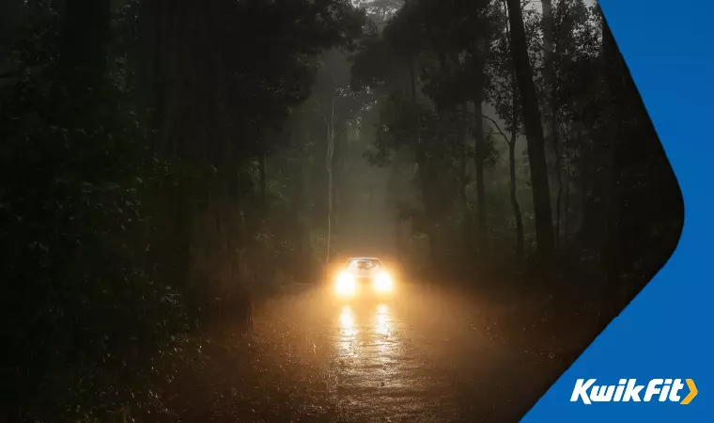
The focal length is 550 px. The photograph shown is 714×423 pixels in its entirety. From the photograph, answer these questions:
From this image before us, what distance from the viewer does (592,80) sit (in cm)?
1502

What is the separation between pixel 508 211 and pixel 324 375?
2793 centimetres

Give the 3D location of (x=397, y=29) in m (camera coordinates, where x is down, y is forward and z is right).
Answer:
(-9.33, 28.45, 2.10)

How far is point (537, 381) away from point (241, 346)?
20.4 ft

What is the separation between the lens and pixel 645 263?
868 centimetres

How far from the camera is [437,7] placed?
917 inches

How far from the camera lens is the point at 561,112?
18.0 metres

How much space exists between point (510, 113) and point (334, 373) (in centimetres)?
1482

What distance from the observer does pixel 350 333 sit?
13.4 meters

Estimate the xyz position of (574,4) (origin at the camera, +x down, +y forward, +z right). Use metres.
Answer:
(-7.55, 20.20, 7.93)

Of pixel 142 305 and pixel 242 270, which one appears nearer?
pixel 142 305

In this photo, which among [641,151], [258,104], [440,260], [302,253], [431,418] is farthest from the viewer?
[302,253]

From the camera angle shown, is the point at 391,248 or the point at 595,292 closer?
the point at 595,292

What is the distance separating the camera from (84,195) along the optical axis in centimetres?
648

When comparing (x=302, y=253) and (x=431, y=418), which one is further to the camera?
(x=302, y=253)

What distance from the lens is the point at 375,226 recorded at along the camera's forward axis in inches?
2945

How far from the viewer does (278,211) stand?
107 feet

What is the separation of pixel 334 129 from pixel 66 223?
137 feet

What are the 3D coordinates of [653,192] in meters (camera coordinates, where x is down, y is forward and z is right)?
(-0.19, 5.36, 2.86)

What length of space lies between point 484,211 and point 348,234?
48926 mm

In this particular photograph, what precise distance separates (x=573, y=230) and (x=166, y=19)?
88.6 ft

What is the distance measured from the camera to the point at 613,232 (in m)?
9.93

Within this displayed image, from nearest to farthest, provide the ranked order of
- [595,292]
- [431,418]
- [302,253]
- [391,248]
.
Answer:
[431,418], [595,292], [302,253], [391,248]
